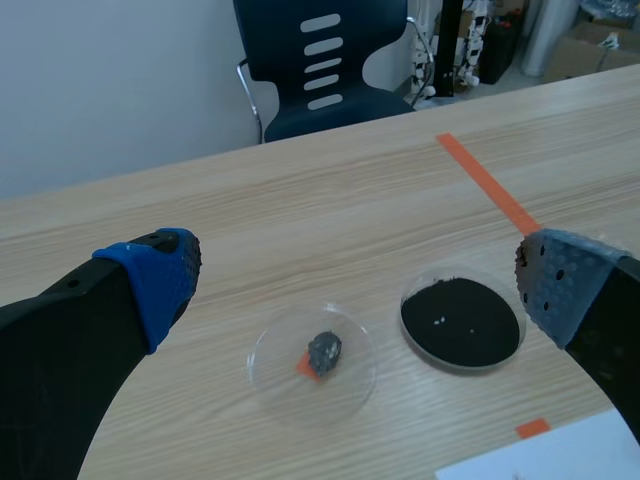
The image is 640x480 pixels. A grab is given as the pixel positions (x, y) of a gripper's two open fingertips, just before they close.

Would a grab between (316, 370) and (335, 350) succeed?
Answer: No

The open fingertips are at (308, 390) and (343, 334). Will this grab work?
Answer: Yes

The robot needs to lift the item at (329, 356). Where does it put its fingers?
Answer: [[304, 342], [346, 376]]

